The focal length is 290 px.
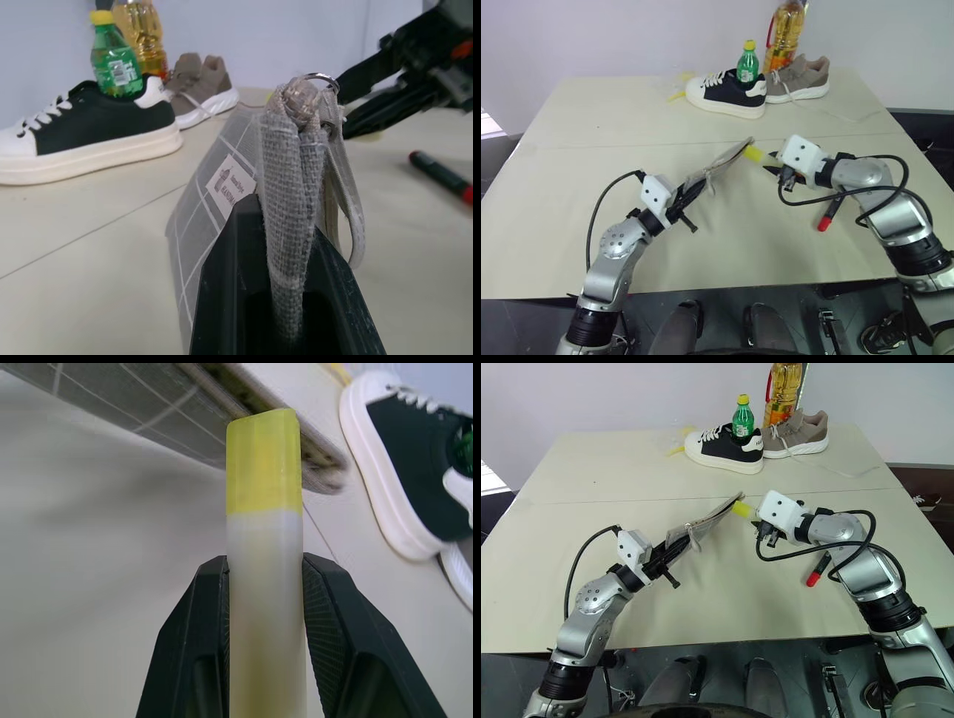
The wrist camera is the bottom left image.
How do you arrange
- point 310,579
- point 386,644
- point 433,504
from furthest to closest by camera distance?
point 433,504 → point 310,579 → point 386,644

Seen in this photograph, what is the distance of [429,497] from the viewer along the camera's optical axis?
0.925 ft

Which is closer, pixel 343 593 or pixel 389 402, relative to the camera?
pixel 343 593

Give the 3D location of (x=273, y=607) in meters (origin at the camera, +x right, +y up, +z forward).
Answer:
(0.012, -0.019, 0.085)

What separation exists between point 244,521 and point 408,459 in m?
0.28

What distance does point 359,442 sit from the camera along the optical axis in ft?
1.09

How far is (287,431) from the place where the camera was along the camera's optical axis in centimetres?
9.0

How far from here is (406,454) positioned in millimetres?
296

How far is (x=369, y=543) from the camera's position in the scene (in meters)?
0.31

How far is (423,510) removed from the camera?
0.944 ft

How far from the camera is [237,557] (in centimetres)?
9.1

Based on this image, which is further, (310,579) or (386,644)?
(310,579)

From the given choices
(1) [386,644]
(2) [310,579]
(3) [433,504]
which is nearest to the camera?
(1) [386,644]

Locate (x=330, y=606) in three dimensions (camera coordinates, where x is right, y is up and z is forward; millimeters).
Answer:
(22, -15, 66)

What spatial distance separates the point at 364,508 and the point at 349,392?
0.485 feet

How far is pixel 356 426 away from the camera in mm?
337

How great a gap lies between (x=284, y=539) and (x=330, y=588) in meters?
0.02

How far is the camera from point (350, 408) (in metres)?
0.35

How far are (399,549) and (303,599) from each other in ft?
0.92

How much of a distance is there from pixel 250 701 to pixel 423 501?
284mm

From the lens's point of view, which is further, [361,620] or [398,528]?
[398,528]

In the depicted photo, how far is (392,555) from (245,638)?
11.33 inches

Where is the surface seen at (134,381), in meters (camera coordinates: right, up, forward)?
(-0.032, 0.052, 0.095)
